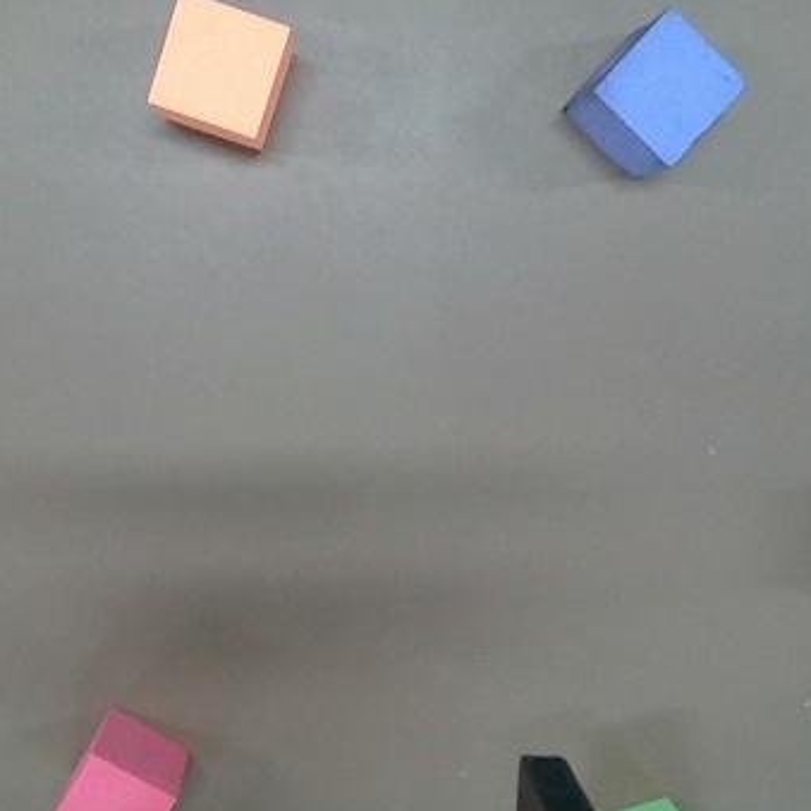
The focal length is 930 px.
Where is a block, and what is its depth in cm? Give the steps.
Location: (651, 99)
Edge pixels: (613, 53), (698, 138)
Apparent span = √((698 - 613)² + (138 - 53)²) = 120 px
True span ≈ 6.3 cm
Distance = focal length × true span / apparent span = 930 × 6.3 / 120 = 48.8 cm
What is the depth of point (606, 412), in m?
0.575
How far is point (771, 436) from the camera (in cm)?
57.8
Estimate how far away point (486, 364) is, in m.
0.569
